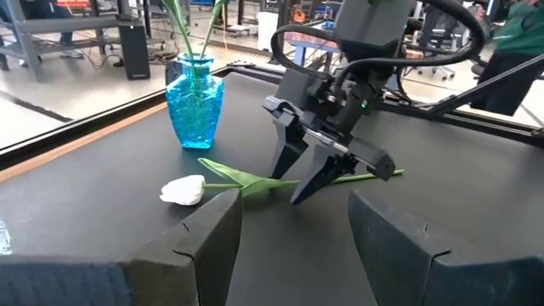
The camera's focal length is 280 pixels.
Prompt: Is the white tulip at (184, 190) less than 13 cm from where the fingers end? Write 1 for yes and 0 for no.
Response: 0

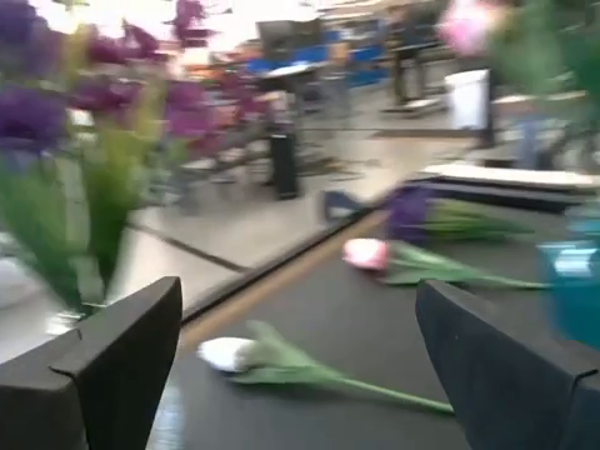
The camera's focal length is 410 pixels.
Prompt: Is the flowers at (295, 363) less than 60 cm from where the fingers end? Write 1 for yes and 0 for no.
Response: 1

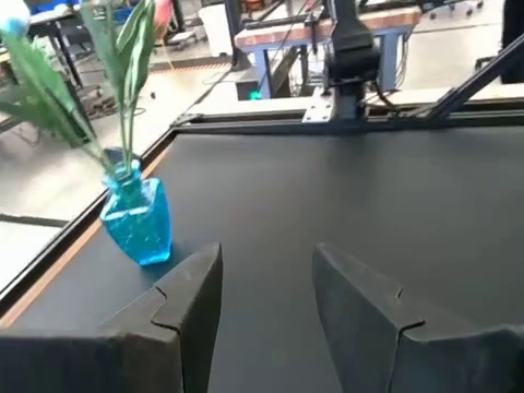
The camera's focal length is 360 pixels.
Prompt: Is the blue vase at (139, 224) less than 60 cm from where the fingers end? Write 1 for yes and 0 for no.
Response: 1

